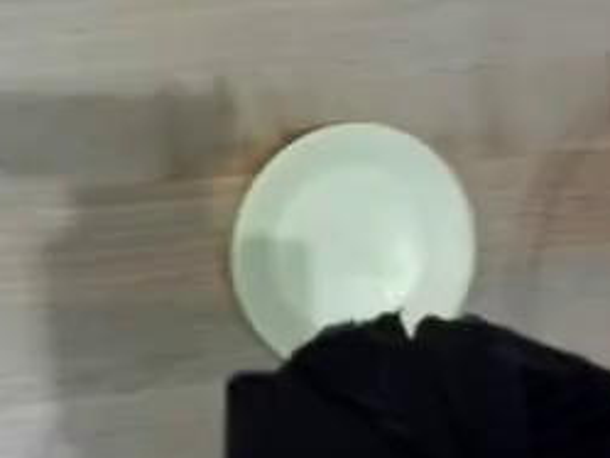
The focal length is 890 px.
Could you estimate how far the spot at [562, 268] is from the camera in mm? Answer: 450
Depth reading at the spot at [420, 175] in mm? Answer: 421
If you measured straight from the spot at [461, 297] to the spot at [420, 175] with a ruler, what would you get in mm? Answer: 61
the depth at the spot at [447, 116] in mm? Answer: 428
Is it the spot at [40, 307] or the spot at [461, 297] that's closer to the camera? Answer: spot at [40, 307]
Quick one: depth of the spot at [385, 216] in mm? Answer: 419
How far from the spot at [385, 216] is the spot at [447, 116] in mm? Answer: 55
For this image, determine the depth of the spot at [79, 18]. [mm] Answer: 375
